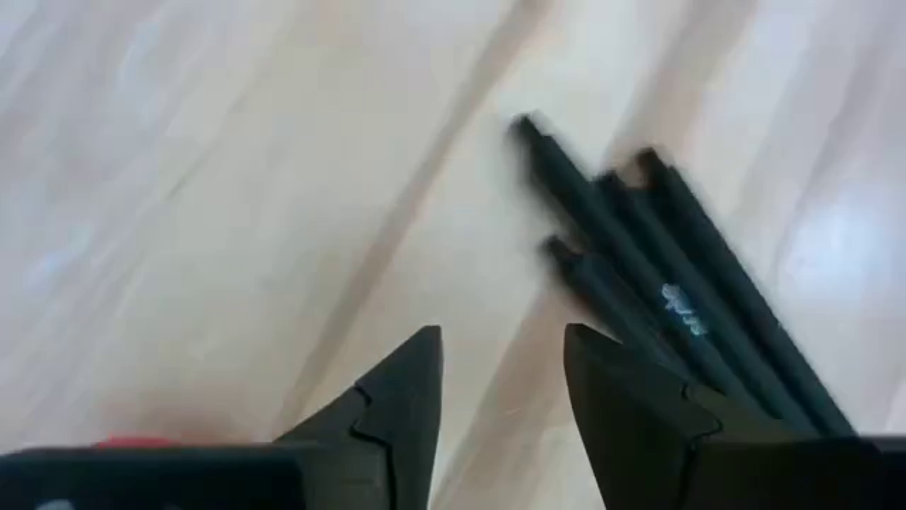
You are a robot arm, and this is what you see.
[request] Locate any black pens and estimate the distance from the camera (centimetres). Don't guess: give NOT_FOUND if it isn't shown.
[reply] (x=666, y=306), 12.5 cm
